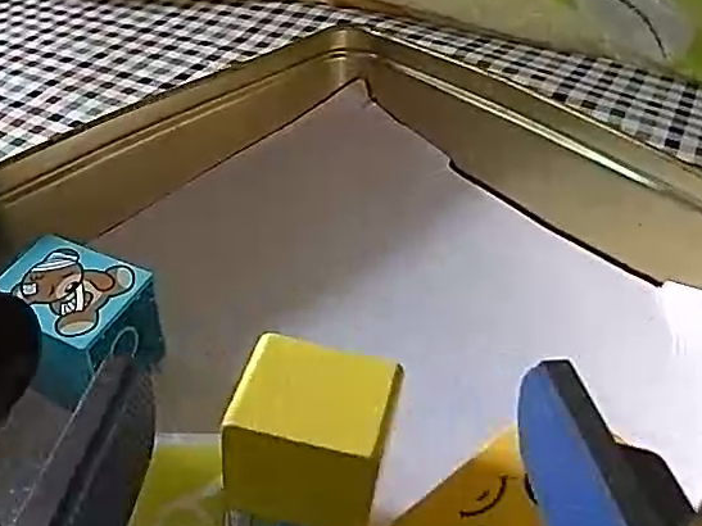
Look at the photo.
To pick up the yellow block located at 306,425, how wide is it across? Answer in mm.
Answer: 29 mm
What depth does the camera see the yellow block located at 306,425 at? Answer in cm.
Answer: 13.4 cm
